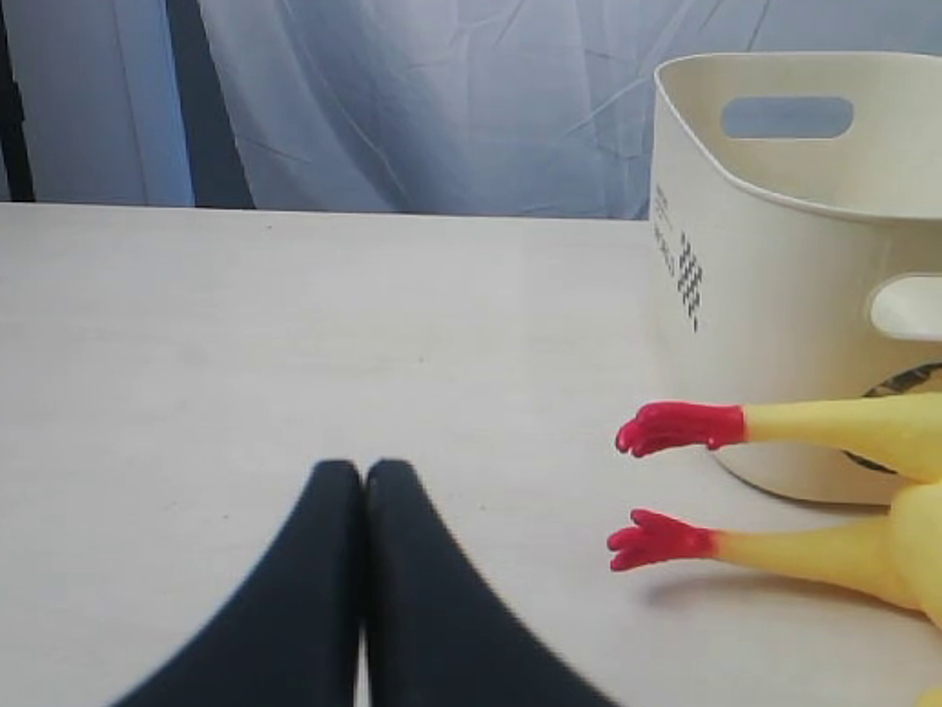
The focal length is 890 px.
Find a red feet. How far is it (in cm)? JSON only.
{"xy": [656, 538], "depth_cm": 34.5}
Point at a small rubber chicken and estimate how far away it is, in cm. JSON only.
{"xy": [888, 556], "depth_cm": 32.9}
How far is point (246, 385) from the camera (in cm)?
49.7
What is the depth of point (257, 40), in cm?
91.3
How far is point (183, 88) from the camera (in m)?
0.996
